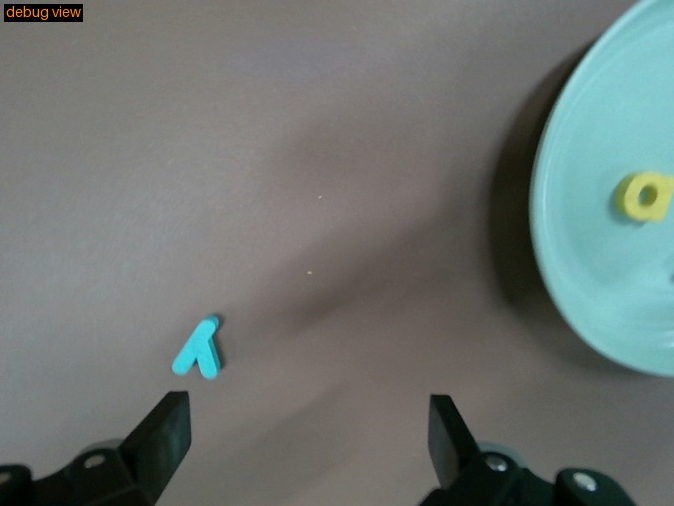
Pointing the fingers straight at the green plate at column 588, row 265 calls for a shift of 146 mm to the right and 47 mm up.
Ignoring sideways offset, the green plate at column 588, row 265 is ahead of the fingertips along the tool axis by 59 mm.
